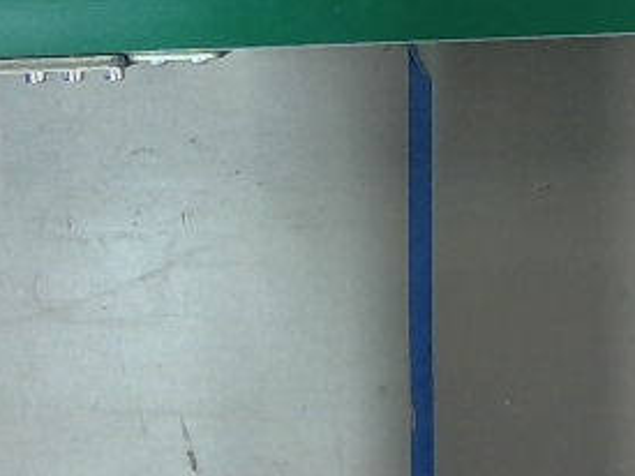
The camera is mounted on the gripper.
please estimate depth for pixel (287, 426)
Report lengths in meters. Leave out the unit. 0.481
So how far away from us is pixel (596, 47) in this picture, in meters? Leave out the unit. 0.435
For this image, determine the depth of pixel (562, 190). Report lengths in meters. Leave out the unit. 0.451
